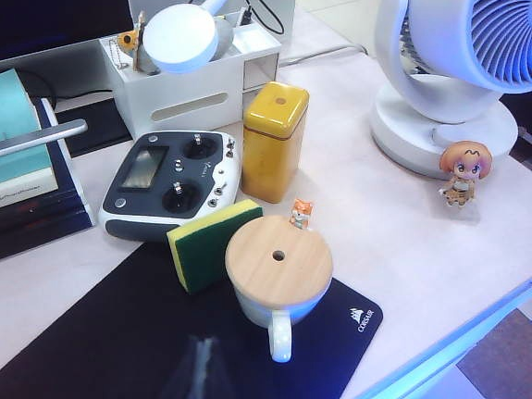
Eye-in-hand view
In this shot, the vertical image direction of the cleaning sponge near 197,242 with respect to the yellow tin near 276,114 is down.
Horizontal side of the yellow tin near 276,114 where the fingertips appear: left
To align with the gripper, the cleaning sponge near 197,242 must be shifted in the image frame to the right.
